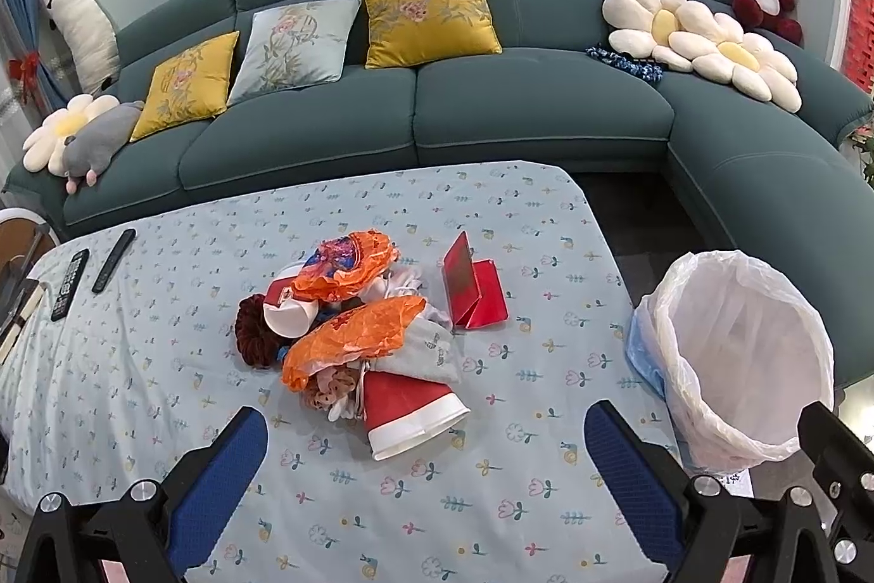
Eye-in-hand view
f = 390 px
> Along its longest axis, how long is the red envelope at (475, 296)? (Unit: cm) Reply in plain English.
The length of the red envelope at (475, 296) is about 9.8 centimetres.
> Checking: how far is the red envelope at (475, 296) from my camera right now? (Unit: cm) Reply in plain English.
The distance between the lens and the red envelope at (475, 296) is 35.3 centimetres.
> Guess how far the orange wrapper at (370, 330) is from the lens. (Unit: cm) Reply in plain English.
The depth of the orange wrapper at (370, 330) is 30.3 centimetres.
